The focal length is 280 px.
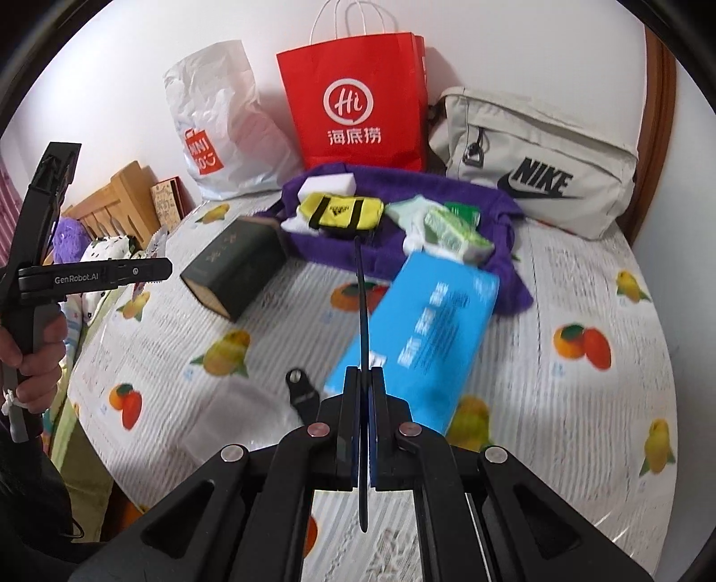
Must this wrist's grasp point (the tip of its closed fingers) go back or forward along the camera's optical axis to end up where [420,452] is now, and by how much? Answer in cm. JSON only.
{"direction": "back", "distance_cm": 6.2}

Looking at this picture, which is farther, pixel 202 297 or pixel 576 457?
pixel 202 297

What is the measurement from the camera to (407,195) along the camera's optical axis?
413mm

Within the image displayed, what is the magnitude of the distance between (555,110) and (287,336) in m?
0.511

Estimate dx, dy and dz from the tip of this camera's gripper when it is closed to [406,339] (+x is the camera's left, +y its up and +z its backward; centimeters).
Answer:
(-2.9, 1.2, -6.5)

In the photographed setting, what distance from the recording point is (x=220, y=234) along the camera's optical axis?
1.023 feet

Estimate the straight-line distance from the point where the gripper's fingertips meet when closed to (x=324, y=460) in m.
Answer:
0.062

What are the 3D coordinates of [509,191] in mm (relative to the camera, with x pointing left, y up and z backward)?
(-219, 171, -349)

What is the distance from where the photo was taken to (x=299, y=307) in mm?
305

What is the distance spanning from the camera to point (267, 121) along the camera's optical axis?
0.411 metres

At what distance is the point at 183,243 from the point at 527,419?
0.584 meters

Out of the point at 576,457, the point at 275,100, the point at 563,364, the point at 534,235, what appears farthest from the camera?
the point at 275,100

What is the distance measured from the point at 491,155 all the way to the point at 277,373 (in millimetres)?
401

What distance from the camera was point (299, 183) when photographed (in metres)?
0.422

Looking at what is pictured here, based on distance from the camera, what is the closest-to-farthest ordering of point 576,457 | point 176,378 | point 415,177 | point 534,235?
point 576,457, point 176,378, point 534,235, point 415,177

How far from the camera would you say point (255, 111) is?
1.264 ft

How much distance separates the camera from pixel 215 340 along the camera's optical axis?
0.943ft

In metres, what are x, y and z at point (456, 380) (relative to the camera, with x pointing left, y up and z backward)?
(-0.062, -0.051, -0.172)

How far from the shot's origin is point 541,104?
280 millimetres

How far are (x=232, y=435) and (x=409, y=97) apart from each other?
0.496 metres

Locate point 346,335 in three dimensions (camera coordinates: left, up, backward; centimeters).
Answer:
(1.8, -3.1, -27.5)

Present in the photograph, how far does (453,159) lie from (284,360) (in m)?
0.385

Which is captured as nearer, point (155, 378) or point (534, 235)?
point (155, 378)

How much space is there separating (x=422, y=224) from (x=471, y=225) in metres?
0.096

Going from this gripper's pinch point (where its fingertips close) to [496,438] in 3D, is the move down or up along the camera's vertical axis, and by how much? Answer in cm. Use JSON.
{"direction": "down", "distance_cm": 7.5}

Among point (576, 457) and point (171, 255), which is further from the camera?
point (171, 255)

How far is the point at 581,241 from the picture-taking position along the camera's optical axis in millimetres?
330
